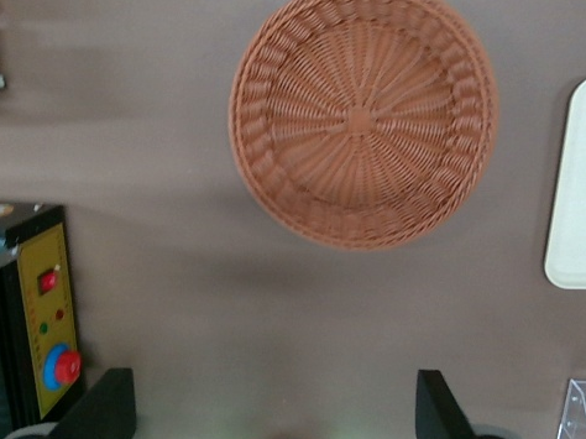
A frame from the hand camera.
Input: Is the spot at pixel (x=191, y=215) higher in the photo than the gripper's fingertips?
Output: Yes.
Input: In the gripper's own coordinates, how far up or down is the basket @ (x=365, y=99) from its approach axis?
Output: 128 millimetres up.
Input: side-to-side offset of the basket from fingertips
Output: 73 millimetres to the right.
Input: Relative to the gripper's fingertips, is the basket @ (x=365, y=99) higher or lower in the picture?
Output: Higher.
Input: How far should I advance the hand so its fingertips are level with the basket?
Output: 421 millimetres.
